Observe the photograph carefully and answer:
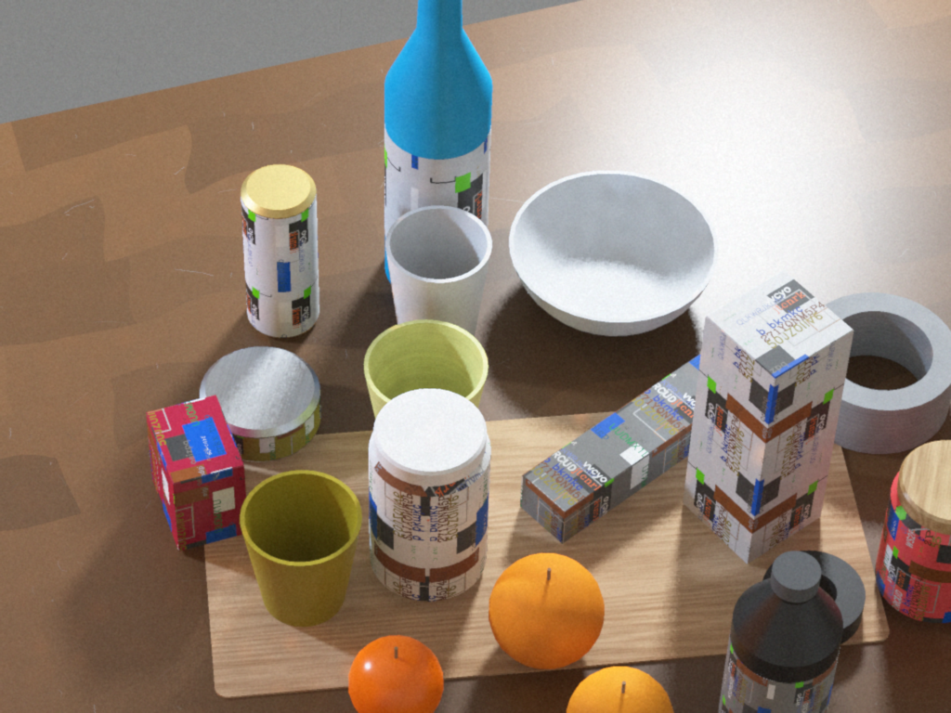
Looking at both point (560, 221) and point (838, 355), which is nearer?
point (838, 355)

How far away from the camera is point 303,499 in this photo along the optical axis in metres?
1.96

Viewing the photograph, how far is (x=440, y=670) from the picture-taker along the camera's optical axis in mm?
1894

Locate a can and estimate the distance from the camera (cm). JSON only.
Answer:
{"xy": [266, 401], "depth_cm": 204.9}

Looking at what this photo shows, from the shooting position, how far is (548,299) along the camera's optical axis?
6.885 feet

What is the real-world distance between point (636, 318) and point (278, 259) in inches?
10.21

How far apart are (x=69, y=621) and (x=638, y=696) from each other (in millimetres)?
394

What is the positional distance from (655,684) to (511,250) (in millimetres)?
397

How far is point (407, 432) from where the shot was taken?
1.90 meters

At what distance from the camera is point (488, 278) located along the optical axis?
2.18 meters

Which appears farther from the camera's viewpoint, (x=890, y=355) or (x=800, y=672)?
(x=890, y=355)

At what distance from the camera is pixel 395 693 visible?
187.0 cm

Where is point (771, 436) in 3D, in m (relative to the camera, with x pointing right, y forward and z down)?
(0.193, 1.908, 0.053)

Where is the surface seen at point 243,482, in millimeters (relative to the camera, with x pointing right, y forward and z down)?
(-157, 1972, 85)

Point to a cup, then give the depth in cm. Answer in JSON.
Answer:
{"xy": [300, 534], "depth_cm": 197.9}

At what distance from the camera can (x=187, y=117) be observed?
228.9 centimetres

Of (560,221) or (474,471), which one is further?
(560,221)

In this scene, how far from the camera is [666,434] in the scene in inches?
80.17

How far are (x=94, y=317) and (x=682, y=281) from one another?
0.43m
